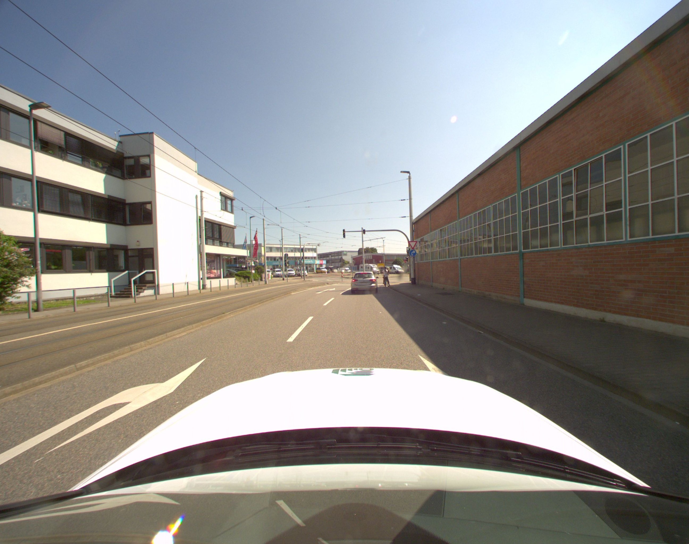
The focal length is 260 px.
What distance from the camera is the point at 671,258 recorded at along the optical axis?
15.1ft

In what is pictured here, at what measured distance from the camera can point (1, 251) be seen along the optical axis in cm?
1034

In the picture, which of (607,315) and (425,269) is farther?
(425,269)

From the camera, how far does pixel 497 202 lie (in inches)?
390

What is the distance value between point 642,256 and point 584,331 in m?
1.80

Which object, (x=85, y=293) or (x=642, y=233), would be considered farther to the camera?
(x=85, y=293)

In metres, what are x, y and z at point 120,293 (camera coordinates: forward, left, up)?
(17.81, 15.82, -1.54)

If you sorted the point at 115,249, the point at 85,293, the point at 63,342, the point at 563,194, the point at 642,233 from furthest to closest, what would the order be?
the point at 115,249 > the point at 85,293 > the point at 563,194 > the point at 63,342 > the point at 642,233

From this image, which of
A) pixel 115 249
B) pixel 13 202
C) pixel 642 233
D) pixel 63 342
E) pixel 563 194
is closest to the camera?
pixel 642 233

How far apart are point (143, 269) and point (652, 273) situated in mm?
25764

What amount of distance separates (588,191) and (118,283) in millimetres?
26093

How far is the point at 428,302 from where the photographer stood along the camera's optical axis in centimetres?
1109

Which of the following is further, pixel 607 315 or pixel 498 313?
pixel 498 313

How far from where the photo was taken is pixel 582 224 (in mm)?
6364

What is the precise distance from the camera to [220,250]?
2732cm

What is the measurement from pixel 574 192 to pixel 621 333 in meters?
3.59

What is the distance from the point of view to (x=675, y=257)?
452 cm

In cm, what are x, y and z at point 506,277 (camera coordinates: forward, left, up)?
(950, -581, -25)

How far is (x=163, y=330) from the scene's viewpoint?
21.6 feet

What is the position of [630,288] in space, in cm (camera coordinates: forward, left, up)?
(527, -575, -37)

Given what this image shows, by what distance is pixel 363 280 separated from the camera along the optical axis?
16827 mm

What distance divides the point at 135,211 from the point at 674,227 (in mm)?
26472

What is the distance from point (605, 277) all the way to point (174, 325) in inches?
426
